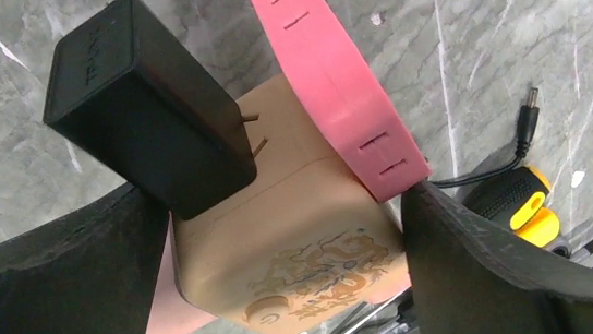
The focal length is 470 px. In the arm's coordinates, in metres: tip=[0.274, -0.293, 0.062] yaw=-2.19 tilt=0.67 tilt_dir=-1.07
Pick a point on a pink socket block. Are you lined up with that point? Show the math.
Pink socket block: pixel (336, 85)
Going straight down, the gripper lands at: (288, 179)
Offset right in the picture ~ -0.001 m
Offset up in the picture ~ 0.038 m
Picture right, in the arm's axes = (cos(yaw), sin(yaw)) = (cos(-2.19), sin(-2.19)) = (-0.580, -0.814)
Picture up, in the arm's axes = (-sin(yaw), cos(yaw)) = (0.814, -0.580)
Move = offset right * picture right + offset up * picture up = -0.001 * (-0.580, -0.814) + 0.038 * (0.814, -0.580) = (0.032, -0.021) m
Goal = tip + move = (0.274, -0.293) + (0.032, -0.021) = (0.306, -0.314) m
Length of the move = sqrt(0.032**2 + (-0.021)**2) = 0.038 m
Lined up (within 0.02 m)? 0.038 >= 0.02, so no
